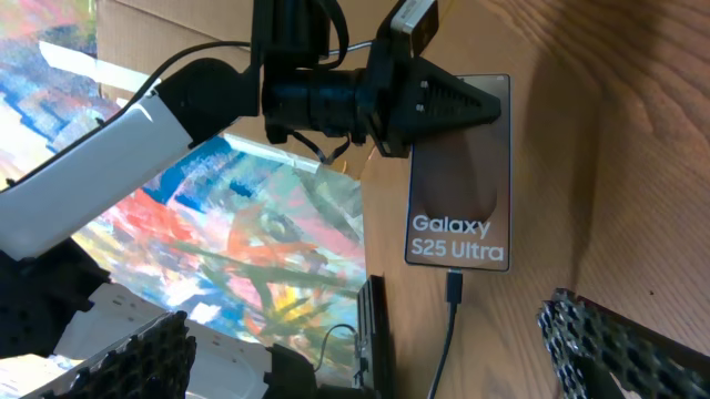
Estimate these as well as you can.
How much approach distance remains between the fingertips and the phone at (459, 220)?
0.171 m
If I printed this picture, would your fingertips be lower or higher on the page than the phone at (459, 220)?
lower
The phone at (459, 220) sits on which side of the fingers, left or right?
right
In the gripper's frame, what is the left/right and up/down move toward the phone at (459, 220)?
right by 0.081 m, then down by 0.058 m
